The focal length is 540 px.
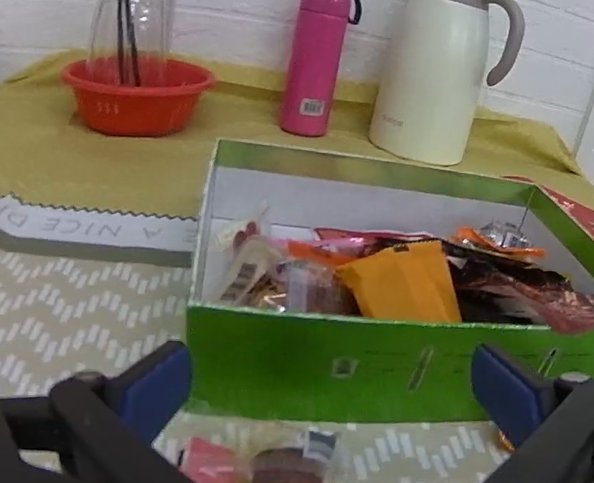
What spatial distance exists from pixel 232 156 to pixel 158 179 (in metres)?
0.11

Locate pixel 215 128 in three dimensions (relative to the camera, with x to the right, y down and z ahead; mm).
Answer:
(-100, -137, 638)

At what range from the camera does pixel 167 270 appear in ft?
1.18

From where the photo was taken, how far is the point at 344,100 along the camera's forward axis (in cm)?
72.5

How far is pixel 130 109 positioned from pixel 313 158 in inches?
9.50

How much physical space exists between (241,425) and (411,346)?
92 millimetres

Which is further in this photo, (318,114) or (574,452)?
(318,114)

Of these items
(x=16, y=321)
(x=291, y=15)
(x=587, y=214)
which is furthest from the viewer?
(x=291, y=15)

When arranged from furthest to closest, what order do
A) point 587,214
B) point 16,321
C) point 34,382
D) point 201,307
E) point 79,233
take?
1. point 587,214
2. point 79,233
3. point 16,321
4. point 34,382
5. point 201,307

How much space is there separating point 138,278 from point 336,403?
0.535ft

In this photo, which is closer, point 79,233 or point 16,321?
point 16,321

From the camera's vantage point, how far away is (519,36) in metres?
0.56

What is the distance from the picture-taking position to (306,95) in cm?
65.4

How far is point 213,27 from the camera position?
0.67 m

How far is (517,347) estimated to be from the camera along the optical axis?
248 millimetres

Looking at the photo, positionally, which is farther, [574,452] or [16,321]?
[16,321]

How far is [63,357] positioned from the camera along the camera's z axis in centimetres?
27.1

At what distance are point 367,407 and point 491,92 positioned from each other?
2.095ft

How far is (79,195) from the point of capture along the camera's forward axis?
16.95 inches

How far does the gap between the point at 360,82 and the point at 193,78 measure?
236 millimetres

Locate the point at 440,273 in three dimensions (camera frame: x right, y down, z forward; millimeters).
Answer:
(85, 19, 311)

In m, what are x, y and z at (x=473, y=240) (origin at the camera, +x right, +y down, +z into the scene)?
(0.130, 0.000, 0.382)

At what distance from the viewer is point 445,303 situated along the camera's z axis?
29.9 centimetres
